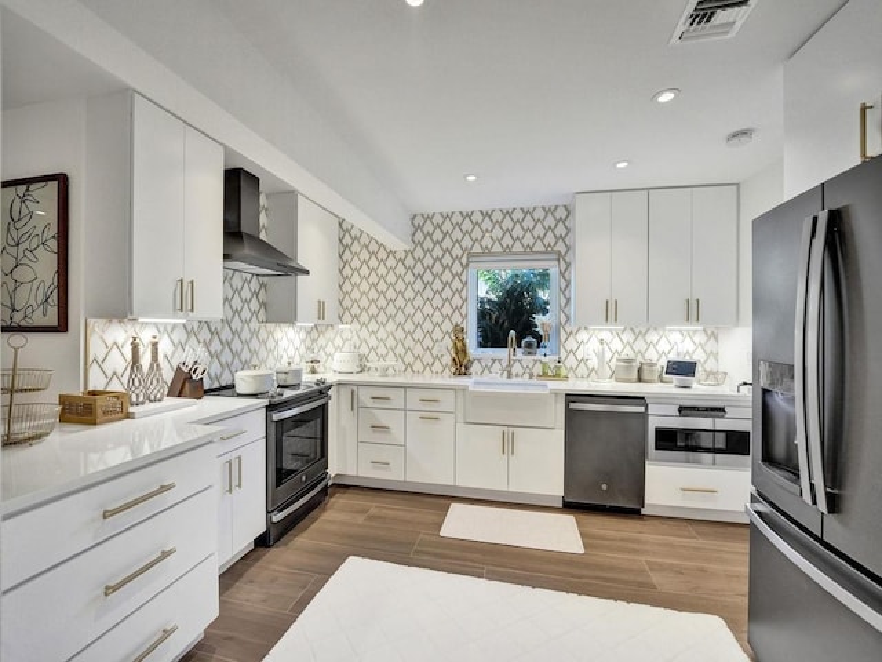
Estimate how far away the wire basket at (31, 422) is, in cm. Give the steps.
Endpoints: (2, 421), (58, 421)
Actual size ≈ 20.3 cm
Size in pixels = 58 - 2 = 56 px
Focal length ≈ 410 px
Distance = focal length × actual size / size in pixels = 410 × 20.3 / 56 = 148.6 cm
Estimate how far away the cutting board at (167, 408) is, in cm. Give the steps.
Endpoints: (128, 416), (197, 399)
Actual size ≈ 35.5 cm
Size in pixels = √((197 - 128)² + (416 - 399)²) = 71 px
Distance = focal length × actual size / size in pixels = 410 × 35.5 / 71 = 205.0 cm
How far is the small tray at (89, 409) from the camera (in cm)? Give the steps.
Endpoints: (58, 404), (129, 404)
Actual size ≈ 30.6 cm
Size in pixels = 129 - 58 = 71 px
Distance = focal length × actual size / size in pixels = 410 × 30.6 / 71 = 176.7 cm
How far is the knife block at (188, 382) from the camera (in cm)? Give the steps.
Endpoints: (168, 389), (204, 389)
Actual size ≈ 21.3 cm
Size in pixels = 204 - 168 = 36 px
Distance = focal length × actual size / size in pixels = 410 × 21.3 / 36 = 242.6 cm
